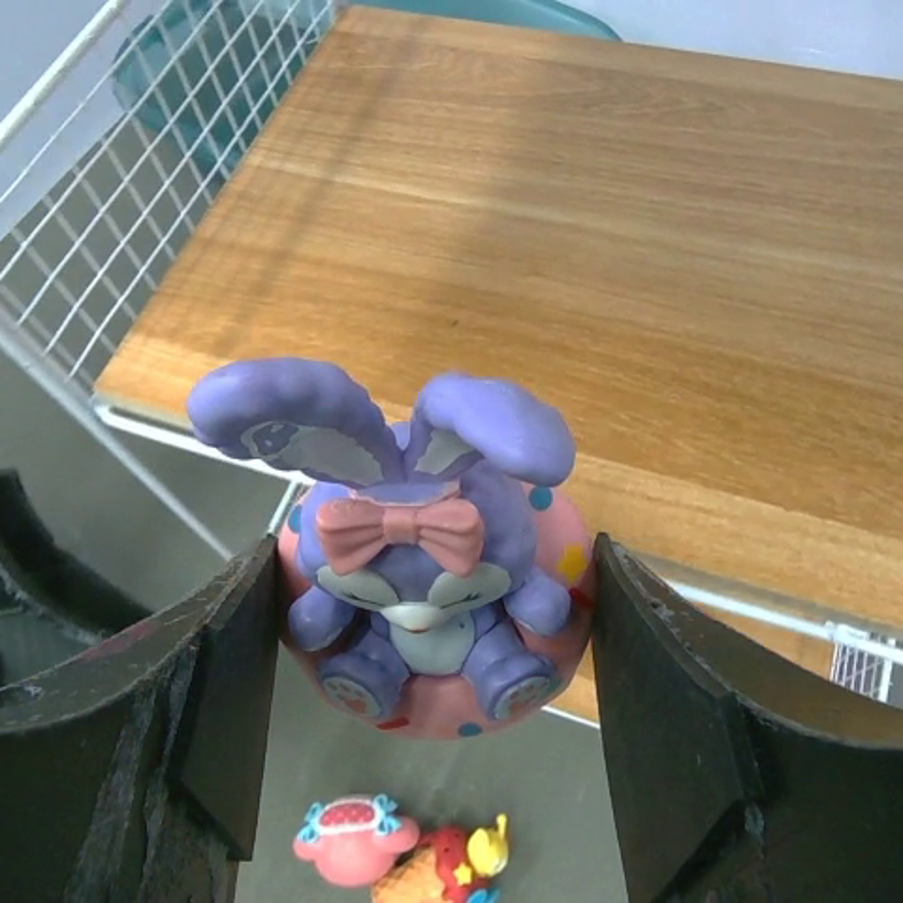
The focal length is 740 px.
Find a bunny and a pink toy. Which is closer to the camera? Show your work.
Bunny: pixel (418, 546), depth ≈ 11.1 cm
Pink toy: pixel (356, 836), depth ≈ 33.6 cm
Compare the depths: 11.1 < 33.6
Closer: bunny
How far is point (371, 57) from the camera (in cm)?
28.0
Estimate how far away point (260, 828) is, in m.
0.39
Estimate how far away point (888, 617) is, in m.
0.17
